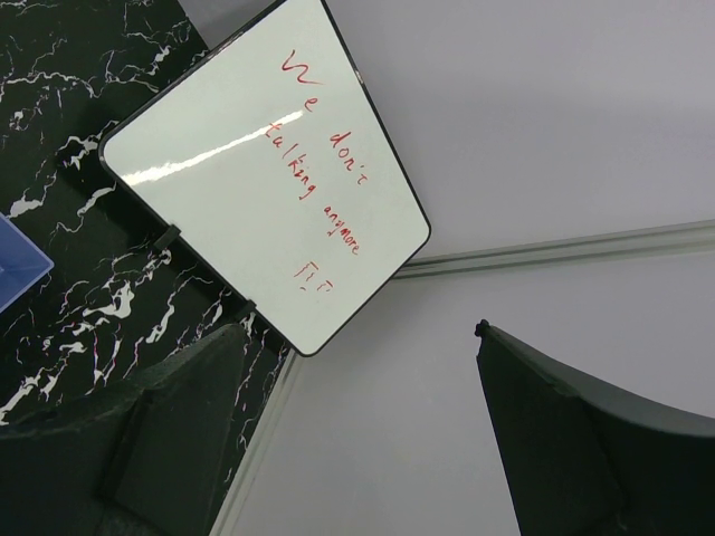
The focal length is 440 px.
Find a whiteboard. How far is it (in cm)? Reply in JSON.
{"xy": [264, 155], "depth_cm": 51.7}
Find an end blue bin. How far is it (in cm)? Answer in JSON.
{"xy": [24, 262], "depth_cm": 34.9}
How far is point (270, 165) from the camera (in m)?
0.526
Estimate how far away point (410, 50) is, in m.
0.537
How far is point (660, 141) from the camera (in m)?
0.543
